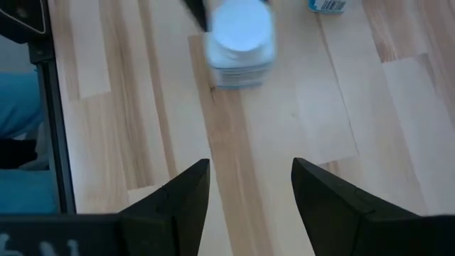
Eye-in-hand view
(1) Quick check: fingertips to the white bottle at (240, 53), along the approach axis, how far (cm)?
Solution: 5.6 cm.
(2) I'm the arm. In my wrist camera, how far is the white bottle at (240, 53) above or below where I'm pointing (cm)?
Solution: Up: 4.9 cm.
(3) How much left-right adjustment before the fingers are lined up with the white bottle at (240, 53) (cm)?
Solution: Left: 0.4 cm.
